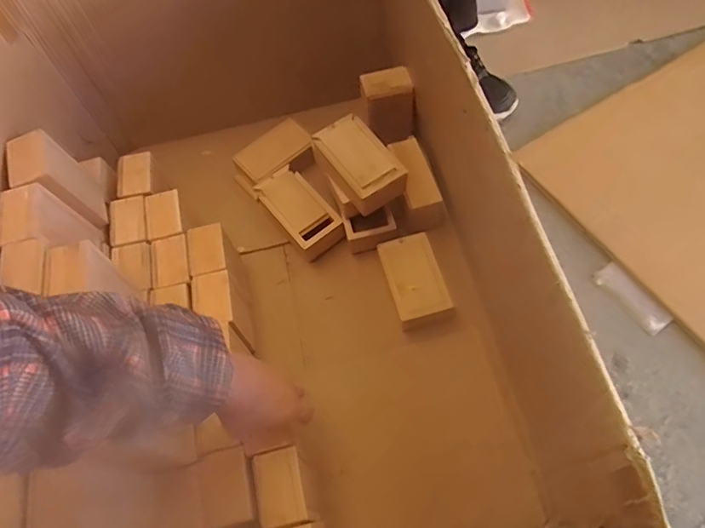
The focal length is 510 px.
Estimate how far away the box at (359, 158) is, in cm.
72.2
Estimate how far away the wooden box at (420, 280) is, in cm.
73.6
